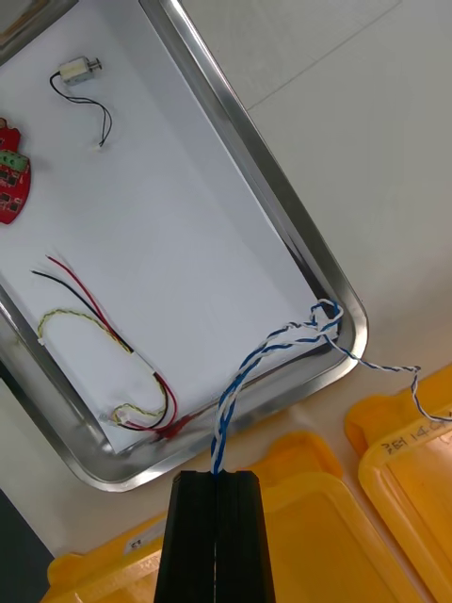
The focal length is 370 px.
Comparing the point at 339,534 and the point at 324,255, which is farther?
the point at 339,534

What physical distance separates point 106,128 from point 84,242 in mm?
85

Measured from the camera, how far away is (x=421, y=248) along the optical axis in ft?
0.882

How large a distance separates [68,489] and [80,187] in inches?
10.44

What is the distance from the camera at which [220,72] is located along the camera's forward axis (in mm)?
231

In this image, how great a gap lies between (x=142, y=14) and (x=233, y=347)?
244 mm

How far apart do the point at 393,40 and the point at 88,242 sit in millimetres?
255

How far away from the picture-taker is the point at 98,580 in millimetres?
268

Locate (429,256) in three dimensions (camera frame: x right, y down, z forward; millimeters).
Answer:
(155, -32, 269)

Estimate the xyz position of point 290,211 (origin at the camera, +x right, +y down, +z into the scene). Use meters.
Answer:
(0.047, -0.058, 0.241)

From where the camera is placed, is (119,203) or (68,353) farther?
(68,353)

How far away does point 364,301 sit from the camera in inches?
11.03

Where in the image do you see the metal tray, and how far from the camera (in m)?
[287, 240], 0.269 m

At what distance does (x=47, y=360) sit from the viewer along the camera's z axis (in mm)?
308

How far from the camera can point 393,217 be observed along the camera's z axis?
26.7 cm

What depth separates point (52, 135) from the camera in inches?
10.76

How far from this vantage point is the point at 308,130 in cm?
26.1

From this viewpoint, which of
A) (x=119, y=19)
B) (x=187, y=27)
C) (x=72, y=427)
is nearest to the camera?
(x=187, y=27)
